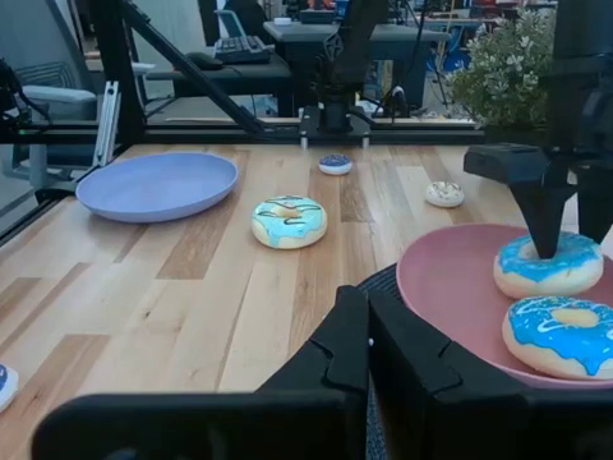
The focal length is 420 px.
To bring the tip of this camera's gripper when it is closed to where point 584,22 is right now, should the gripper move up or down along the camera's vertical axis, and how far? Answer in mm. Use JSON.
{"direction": "up", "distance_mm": 160}

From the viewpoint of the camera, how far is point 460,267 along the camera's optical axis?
369 millimetres

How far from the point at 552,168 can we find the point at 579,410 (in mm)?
294

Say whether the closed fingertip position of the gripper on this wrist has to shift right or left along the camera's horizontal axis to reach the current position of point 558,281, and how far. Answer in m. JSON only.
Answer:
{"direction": "right", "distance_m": 0.176}

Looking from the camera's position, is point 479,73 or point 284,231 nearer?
point 284,231

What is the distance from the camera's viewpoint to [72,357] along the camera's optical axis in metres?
0.305

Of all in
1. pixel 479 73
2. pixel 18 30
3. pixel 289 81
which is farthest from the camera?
pixel 18 30

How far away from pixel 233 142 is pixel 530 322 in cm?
59.4

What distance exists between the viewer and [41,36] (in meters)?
1.757

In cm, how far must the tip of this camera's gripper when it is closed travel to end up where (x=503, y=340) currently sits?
23.3

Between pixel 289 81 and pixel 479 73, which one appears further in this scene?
pixel 289 81

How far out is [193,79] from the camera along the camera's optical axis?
70.2 cm

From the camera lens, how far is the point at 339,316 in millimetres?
87

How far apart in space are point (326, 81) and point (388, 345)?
66.9 centimetres

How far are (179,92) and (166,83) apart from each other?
3.4cm

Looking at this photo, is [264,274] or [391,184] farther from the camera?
[391,184]

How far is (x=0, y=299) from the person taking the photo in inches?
14.41

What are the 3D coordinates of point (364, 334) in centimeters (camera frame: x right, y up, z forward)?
(1.1, -1.9, 7.7)

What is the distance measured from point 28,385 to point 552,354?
1.112ft

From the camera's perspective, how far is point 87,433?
0.120 ft

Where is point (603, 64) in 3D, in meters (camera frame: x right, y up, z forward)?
(0.199, 0.111, 0.266)

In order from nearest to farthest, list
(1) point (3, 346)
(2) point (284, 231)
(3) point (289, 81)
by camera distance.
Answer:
(1) point (3, 346)
(2) point (284, 231)
(3) point (289, 81)

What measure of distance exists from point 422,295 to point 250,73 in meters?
0.899

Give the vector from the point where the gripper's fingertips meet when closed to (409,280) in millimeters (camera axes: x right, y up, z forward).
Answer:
(69, -22, 228)

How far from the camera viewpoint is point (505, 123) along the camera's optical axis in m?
0.522

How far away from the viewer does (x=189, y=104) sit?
0.958 meters

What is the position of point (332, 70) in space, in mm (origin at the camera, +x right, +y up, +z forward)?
(42, 253, 657)
